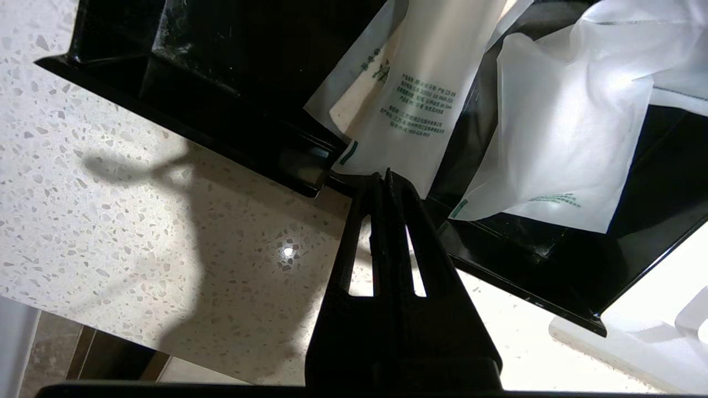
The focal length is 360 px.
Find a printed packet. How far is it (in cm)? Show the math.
Pixel: (415, 93)
Edge pixels: (388, 73), (463, 104)
Size in pixels = sqrt((463 - 388)^2 + (104 - 73)^2) = 81 px
Real size ≈ 2.7 cm
Distance from the camera = focal length * real size / size in pixels = 360 * 2.7 / 81 = 12.0 cm
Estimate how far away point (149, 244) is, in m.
0.189
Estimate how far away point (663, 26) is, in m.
0.106
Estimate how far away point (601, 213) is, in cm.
14.1
